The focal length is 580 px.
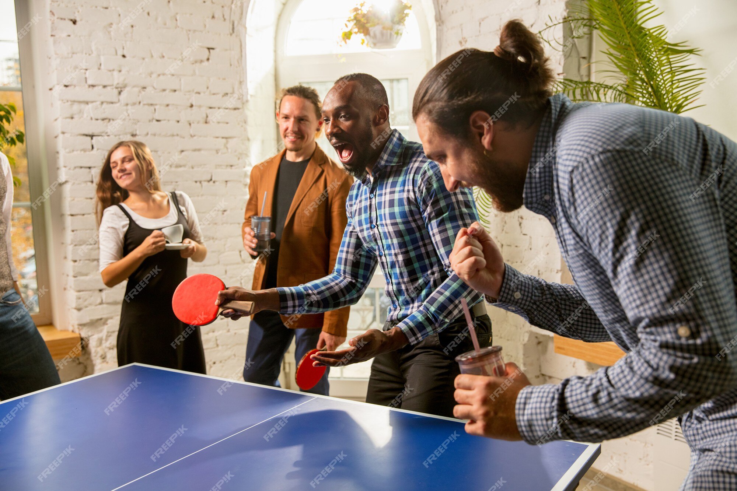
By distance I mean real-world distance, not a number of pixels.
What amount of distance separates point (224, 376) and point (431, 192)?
2546mm

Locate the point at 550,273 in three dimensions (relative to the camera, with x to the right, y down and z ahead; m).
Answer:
(0.97, 0.15, 3.07)

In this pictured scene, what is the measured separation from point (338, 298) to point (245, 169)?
80.3 inches

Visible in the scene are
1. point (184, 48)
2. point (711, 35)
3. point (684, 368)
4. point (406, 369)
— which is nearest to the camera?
point (684, 368)

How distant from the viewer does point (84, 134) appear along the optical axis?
3.44 m

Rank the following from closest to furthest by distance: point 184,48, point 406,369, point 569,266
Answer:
1. point 569,266
2. point 406,369
3. point 184,48

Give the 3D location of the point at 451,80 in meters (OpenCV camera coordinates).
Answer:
(0.16, -0.32, 1.13)

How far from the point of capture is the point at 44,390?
2.08 meters

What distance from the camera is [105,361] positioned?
3.56 meters

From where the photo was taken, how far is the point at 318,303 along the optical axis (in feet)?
6.98

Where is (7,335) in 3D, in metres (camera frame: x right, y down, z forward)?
(-1.50, 0.37, 2.39)

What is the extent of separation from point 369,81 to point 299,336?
1364 mm

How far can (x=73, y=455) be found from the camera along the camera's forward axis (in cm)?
150

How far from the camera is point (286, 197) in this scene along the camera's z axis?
306 cm

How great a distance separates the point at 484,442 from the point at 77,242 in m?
2.87

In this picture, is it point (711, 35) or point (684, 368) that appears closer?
point (684, 368)

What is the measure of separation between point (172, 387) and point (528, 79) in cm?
160

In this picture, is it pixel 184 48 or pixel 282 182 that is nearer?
pixel 282 182

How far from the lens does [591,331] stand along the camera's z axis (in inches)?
53.7

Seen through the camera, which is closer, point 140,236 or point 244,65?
point 140,236

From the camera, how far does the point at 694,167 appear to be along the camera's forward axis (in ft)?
2.93

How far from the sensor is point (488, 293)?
1.38m

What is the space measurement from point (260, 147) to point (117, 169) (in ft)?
4.14
